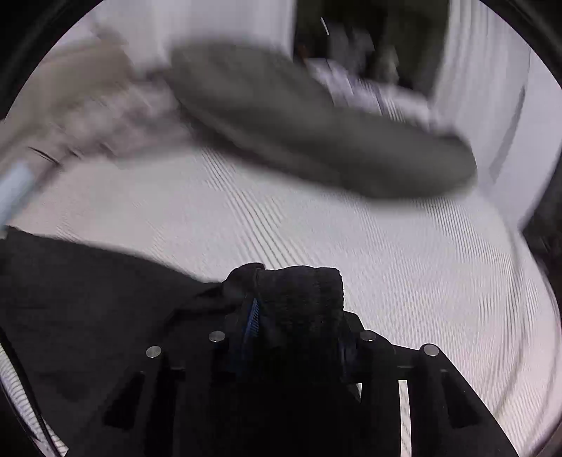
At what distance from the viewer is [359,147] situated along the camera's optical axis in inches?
12.19

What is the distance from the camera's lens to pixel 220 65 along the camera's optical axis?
1.373 ft

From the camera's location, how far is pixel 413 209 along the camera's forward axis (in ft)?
1.26

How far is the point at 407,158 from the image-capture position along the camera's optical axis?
32.7 cm

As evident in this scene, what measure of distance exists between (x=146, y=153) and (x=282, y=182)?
410 millimetres

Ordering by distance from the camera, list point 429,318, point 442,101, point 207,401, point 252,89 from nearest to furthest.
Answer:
point 207,401, point 429,318, point 252,89, point 442,101

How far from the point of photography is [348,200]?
1.228 ft

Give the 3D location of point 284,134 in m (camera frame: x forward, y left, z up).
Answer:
(0.315, 0.005, 0.164)

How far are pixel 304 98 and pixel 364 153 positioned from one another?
0.14m

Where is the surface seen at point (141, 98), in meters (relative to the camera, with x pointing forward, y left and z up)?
(0.415, 0.415, 0.401)

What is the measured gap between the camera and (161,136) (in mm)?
468

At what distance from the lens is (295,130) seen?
30.8 cm

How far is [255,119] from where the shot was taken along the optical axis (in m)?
0.32

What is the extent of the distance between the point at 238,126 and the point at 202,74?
0.652 feet

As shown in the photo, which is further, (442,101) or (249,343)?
(442,101)

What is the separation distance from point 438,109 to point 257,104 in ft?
4.96

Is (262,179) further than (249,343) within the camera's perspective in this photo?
Yes

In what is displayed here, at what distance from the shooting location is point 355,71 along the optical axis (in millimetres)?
2265

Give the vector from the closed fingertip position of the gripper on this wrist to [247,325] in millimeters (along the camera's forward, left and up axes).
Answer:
(-45, 18, 1)

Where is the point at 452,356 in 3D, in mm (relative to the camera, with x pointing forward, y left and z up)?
(181, -206, -147)

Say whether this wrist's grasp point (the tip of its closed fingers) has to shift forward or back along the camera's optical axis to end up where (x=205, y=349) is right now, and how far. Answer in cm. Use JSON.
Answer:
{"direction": "back", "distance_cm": 6.1}

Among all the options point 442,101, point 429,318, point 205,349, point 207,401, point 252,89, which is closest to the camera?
point 207,401

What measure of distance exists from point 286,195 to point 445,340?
335mm

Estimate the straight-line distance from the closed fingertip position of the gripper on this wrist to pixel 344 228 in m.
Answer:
0.22

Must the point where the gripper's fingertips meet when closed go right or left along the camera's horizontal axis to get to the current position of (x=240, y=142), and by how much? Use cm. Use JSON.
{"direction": "left", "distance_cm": 8.6}

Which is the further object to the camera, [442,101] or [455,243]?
[442,101]

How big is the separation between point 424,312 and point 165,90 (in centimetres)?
75.1
